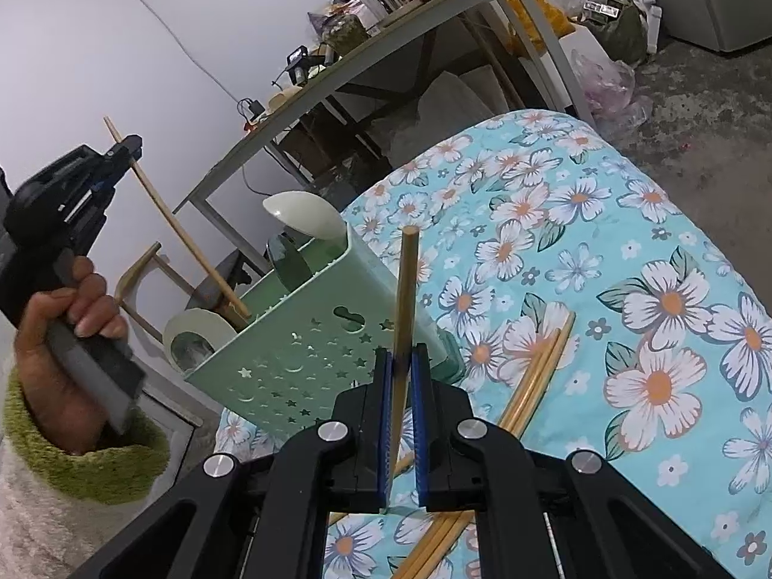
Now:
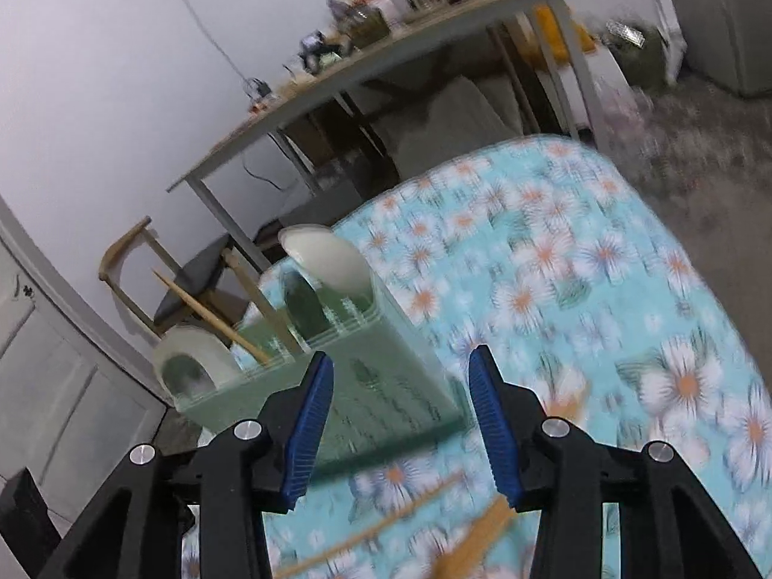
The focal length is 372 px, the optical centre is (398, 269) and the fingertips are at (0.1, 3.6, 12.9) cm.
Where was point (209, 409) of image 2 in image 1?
[210, 373]
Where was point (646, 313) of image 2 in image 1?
[622, 244]
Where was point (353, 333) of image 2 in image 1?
[326, 273]
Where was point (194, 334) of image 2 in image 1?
[197, 312]
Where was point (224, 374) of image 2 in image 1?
[224, 341]
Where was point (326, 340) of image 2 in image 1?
[305, 286]
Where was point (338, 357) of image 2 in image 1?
[320, 304]
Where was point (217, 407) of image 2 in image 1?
[216, 368]
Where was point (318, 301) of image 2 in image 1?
[302, 259]
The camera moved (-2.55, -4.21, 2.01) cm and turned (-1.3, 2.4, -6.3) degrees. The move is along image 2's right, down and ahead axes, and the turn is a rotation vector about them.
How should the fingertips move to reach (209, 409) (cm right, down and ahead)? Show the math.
Match in image 1: (210, 373)
Lens distortion: too large to triangulate
Estimated depth: about 23.0 cm
Right of the camera: about -13.6 cm
Down from the camera: about 10.2 cm
Offset = (right, down, depth) - fingertips = (-13.6, 10.2, 23.0) - (0.1, 3.6, 12.9) = (-13.7, 6.6, 10.1) cm
Between the fingers? no
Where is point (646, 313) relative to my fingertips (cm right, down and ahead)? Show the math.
Match in image 1: (622, 244)
Lens distortion: too large to triangulate
Estimated depth: about 24.5 cm
Right of the camera: about 19.7 cm
Down from the camera: about 3.6 cm
Offset = (right, down, depth) - fingertips = (19.7, 3.6, 24.5) - (0.1, 3.6, 12.9) = (19.6, 0.0, 11.6) cm
Between the fingers? no
